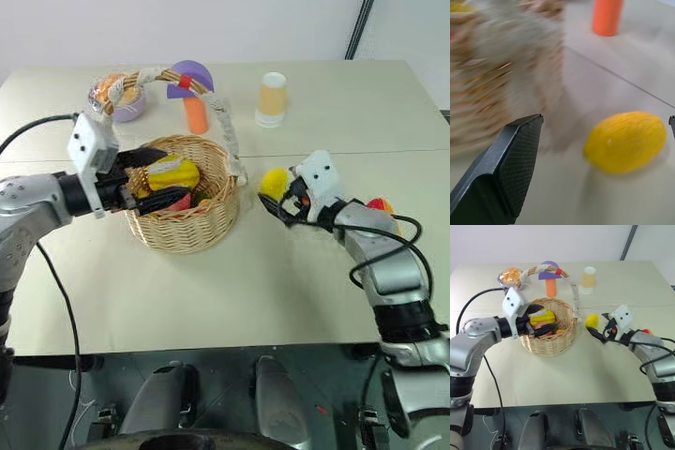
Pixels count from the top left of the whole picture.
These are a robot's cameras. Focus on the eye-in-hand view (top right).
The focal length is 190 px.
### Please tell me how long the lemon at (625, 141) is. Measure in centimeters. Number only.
7.1

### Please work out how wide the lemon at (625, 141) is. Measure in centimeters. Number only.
4.9

